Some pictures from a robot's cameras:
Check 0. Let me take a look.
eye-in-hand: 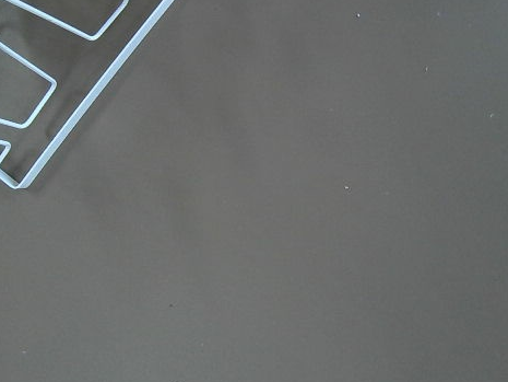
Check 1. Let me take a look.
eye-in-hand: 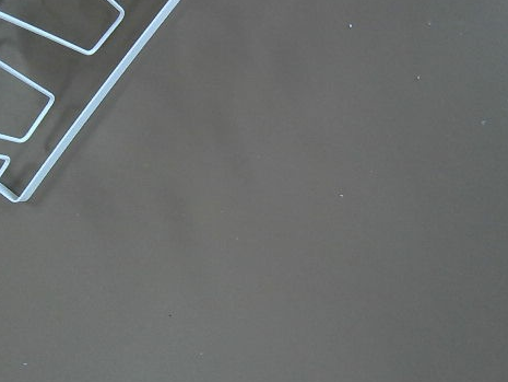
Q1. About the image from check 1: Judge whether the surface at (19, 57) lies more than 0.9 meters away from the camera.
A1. No.

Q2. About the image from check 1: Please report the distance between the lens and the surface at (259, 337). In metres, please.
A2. Approximately 0.400 meters.

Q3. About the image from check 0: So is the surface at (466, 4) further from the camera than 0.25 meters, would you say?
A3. Yes.

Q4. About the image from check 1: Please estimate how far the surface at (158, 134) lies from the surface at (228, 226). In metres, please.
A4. Approximately 0.091 meters.

